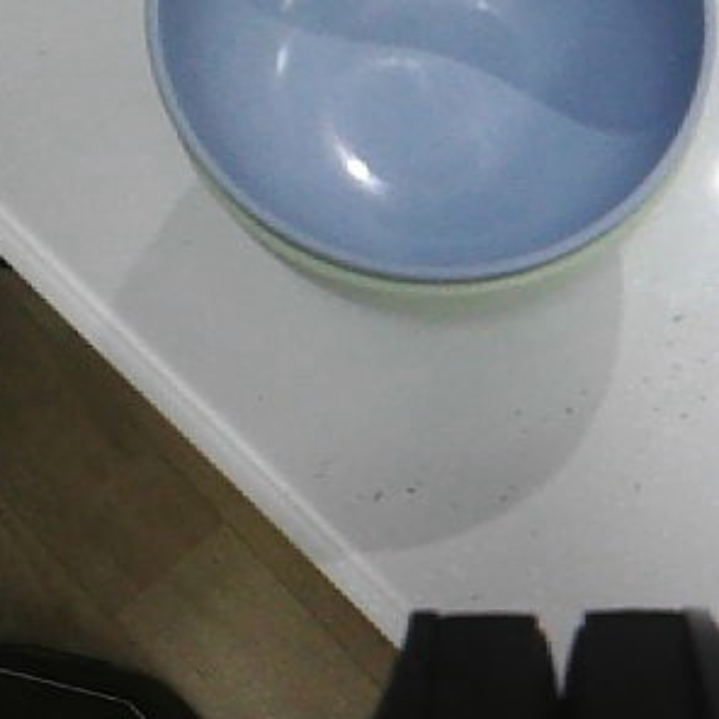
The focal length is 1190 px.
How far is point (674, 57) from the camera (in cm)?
30.8
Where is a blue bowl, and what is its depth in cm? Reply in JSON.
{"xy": [428, 44], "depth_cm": 34.9}
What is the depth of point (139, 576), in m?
1.044
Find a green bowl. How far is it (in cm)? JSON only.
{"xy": [499, 280], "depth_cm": 28.2}
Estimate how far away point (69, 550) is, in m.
1.050
